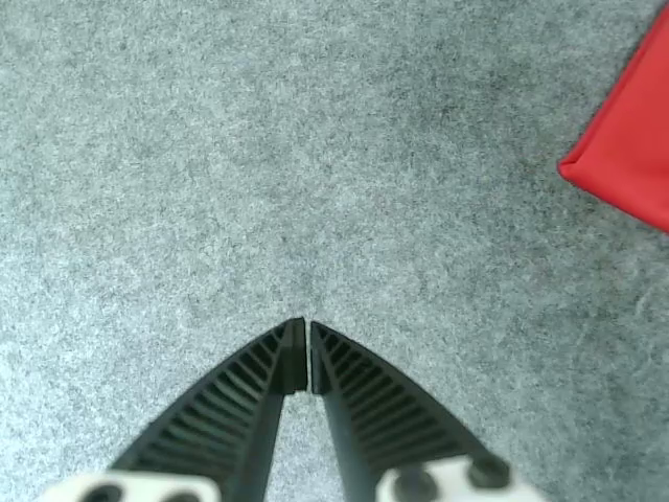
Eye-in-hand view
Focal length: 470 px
> How distant is the spot at (254, 48) from the red shirt at (626, 146)? [centimetres]
20
> Roughly how far is the spot at (467, 251) from the spot at (125, 94) in the actual scene? [centimetres]
22
> Which is closest to the camera between the red shirt at (626, 146) and the spot at (125, 94)?
red shirt at (626, 146)
> How much distance separates the camera from the spot at (454, 80)? [centimetres]
25
> Say whether the spot at (467, 251) sits closer to the lens than the spot at (359, 434) does.
no
> Length of the straight line joining the spot at (359, 434) and the spot at (603, 356)? [centimetres]
21
> How far is the spot at (350, 424) from where the picture was taken? [centimetres]
9
> Give the depth of the spot at (603, 356) relative to the camera. [centimetres]
25
